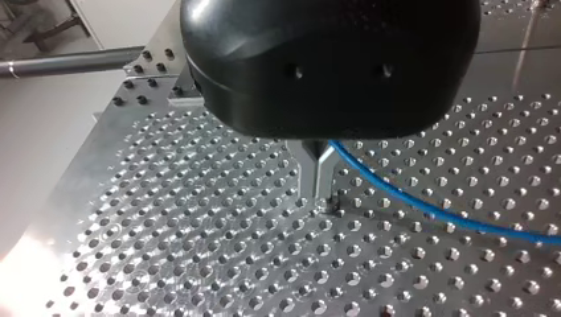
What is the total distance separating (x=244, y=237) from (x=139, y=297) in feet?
0.267

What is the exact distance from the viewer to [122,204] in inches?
13.30

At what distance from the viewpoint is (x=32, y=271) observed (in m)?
0.309

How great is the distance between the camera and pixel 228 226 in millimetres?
302

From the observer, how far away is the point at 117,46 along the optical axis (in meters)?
1.921

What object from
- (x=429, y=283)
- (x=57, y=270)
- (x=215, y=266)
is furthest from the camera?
(x=57, y=270)

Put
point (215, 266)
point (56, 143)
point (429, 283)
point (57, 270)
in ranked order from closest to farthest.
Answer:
1. point (429, 283)
2. point (215, 266)
3. point (57, 270)
4. point (56, 143)

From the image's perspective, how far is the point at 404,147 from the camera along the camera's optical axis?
320 mm

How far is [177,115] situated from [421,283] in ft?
0.914

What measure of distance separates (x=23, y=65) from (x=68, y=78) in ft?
4.914

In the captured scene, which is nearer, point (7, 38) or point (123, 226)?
point (123, 226)

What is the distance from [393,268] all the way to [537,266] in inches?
3.27

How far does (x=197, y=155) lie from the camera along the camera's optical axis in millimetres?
360

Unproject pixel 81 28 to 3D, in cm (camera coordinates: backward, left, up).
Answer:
(-213.2, 107.6, 75.5)

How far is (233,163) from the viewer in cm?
34.5

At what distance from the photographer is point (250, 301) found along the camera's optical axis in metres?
0.259

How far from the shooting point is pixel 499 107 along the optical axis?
0.330 meters

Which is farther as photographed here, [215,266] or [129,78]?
[129,78]

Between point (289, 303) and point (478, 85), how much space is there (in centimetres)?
25.0

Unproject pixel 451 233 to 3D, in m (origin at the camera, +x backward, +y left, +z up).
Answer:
(-0.263, -0.109, -0.041)

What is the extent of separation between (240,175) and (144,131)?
0.130 m

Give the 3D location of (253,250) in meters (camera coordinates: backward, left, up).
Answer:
(-0.283, 0.022, -0.056)
